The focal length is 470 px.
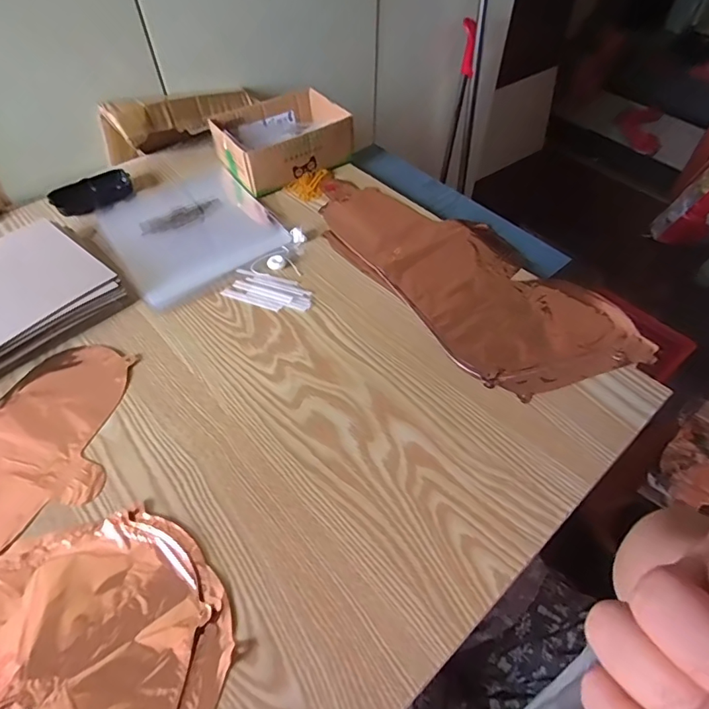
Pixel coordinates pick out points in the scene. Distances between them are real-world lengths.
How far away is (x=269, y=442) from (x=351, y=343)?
0.490ft

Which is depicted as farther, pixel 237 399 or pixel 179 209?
pixel 179 209

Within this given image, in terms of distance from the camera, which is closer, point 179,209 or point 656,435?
point 179,209

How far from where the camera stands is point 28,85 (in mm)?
739

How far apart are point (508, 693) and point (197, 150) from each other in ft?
2.82

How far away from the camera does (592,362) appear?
0.53m

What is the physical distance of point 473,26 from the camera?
1124 millimetres

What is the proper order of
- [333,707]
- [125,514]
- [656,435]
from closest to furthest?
[333,707] → [125,514] → [656,435]

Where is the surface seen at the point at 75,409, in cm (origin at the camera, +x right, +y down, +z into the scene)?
(-29.0, 5.7, 49.3)

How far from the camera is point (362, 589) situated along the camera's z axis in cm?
38.7

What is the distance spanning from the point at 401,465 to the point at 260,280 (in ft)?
0.98

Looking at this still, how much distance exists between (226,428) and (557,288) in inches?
17.28

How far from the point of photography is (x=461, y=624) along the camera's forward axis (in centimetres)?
37.0

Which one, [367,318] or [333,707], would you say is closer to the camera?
[333,707]

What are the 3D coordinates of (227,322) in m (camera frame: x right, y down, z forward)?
(-0.151, -0.038, 0.565)

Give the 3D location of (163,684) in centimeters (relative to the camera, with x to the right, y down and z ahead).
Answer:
(-13.9, 24.1, 34.5)

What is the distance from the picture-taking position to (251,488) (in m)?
0.44

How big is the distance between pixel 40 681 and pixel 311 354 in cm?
35.7

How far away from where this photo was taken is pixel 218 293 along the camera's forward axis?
592 millimetres

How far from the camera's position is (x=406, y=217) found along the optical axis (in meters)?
0.68

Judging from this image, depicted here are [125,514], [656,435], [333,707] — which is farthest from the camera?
[656,435]

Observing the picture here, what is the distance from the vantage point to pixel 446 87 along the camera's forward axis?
1162 millimetres

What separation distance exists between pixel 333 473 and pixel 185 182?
555mm
